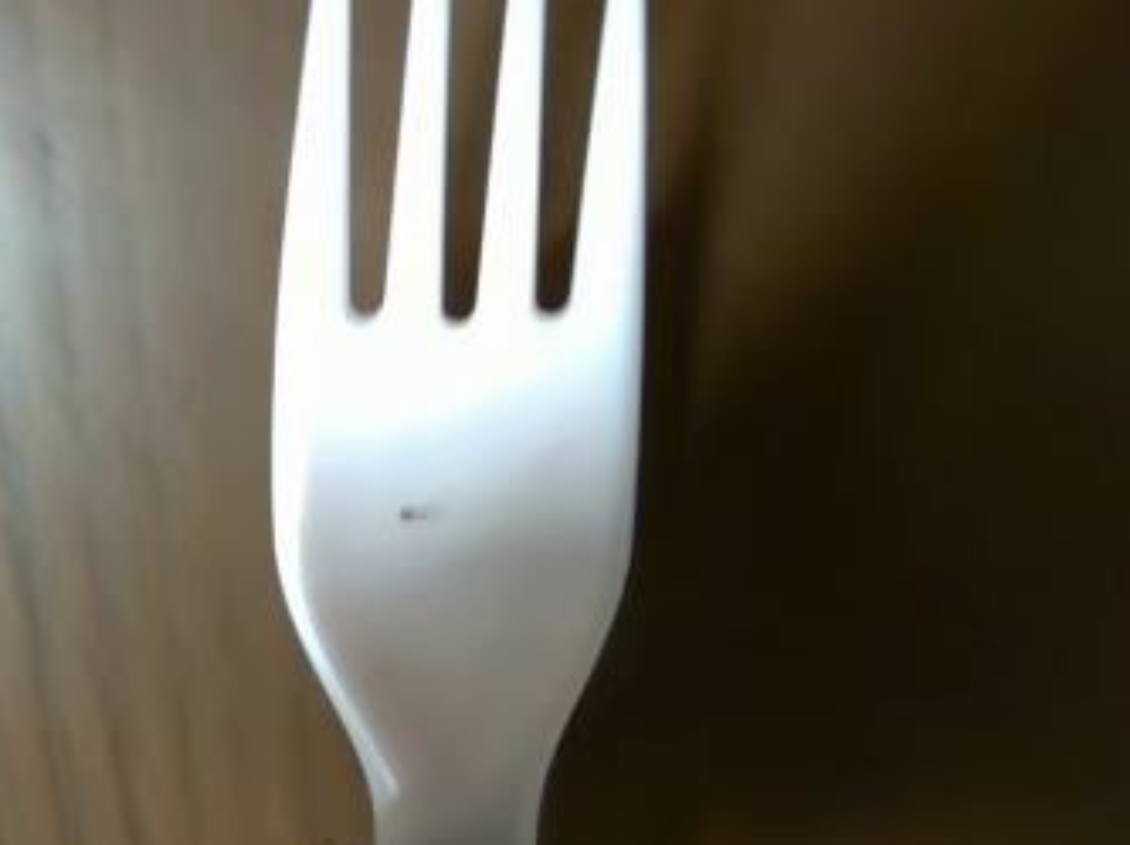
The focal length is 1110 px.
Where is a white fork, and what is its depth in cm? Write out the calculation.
Location: (453, 456)
Endpoints: (276, 516), (629, 527)
Span in the image = √((629 − 276)² + (527 − 516)²) = 353 px
Physical span ≈ 3.1 cm
Depth = focal length × physical span / span in the image = 1110 × 3.1 / 353 = 9.7 cm
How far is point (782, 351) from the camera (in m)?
0.101
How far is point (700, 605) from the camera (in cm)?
11.2
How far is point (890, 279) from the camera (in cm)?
10.0
